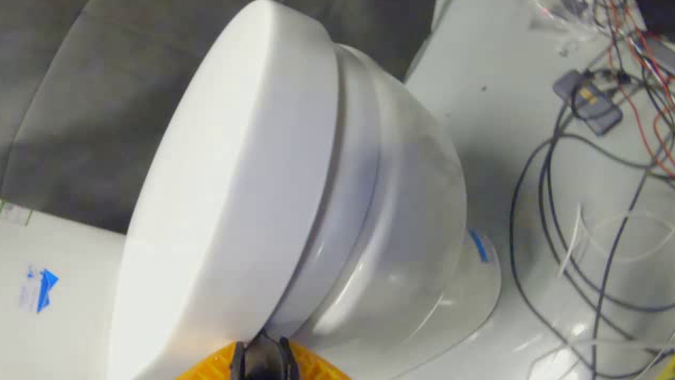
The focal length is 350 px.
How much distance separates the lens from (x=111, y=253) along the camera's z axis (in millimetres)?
477

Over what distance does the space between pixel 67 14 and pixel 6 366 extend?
0.725 metres

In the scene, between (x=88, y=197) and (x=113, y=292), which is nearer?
(x=113, y=292)

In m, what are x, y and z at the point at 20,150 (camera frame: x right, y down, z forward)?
(-0.660, -0.118, 0.508)

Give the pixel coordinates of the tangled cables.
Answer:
(622, 170)

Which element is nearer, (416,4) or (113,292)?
(113,292)

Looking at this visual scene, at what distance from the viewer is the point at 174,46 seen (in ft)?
1.968

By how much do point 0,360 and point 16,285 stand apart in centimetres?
13.8

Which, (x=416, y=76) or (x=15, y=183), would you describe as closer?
(x=15, y=183)

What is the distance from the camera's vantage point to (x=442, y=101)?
713 millimetres

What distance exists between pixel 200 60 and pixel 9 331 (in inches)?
26.28

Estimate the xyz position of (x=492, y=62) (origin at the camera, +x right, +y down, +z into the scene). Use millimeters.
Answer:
(344, -311, 647)

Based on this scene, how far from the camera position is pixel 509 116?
1.900 ft

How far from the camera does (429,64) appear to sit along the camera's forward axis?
783 mm

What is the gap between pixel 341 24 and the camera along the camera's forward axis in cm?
73.0

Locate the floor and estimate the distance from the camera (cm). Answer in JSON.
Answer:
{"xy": [489, 75], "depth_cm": 64.2}

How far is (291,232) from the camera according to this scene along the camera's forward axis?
0.122 metres

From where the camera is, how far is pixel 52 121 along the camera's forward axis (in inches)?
20.75

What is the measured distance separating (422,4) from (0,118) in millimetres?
1056
